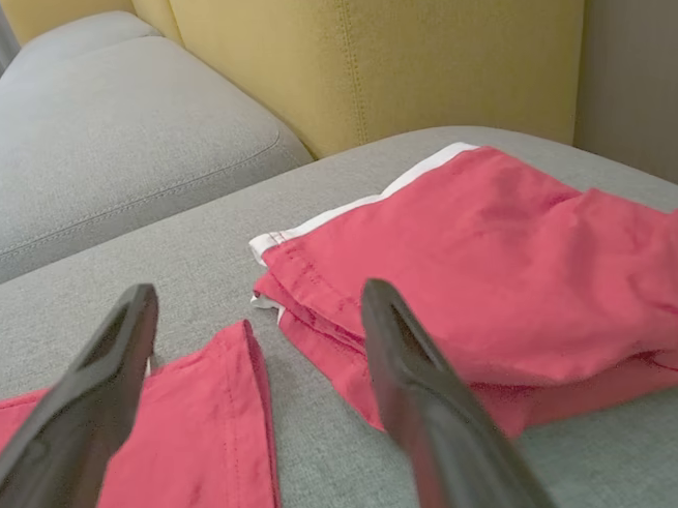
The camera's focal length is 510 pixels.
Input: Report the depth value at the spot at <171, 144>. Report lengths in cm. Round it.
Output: Close to 59 cm.
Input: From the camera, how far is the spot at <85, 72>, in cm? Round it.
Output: It's roughly 103 cm from the lens.
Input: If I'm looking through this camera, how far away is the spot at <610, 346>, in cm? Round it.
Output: Depth: 18 cm.
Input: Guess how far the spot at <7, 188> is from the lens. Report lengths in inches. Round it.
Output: 22 in from the camera.
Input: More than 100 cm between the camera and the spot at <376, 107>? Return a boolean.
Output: false
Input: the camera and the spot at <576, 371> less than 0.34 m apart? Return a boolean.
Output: true
